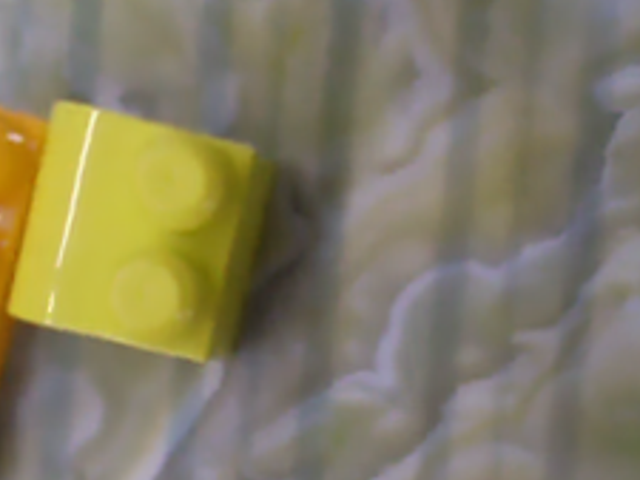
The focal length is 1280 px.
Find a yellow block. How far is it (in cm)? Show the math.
Location: (152, 194)
Edges: (36, 209), (252, 259)
Apparent size = √((252 − 36)² + (259 − 209)²) = 222 px
Real size ≈ 6.3 cm
Depth = focal length × real size ÷ apparent size = 1280 × 6.3 ÷ 222 = 36.3 cm
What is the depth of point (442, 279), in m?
0.404
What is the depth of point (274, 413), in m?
0.405
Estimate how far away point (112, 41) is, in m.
0.401
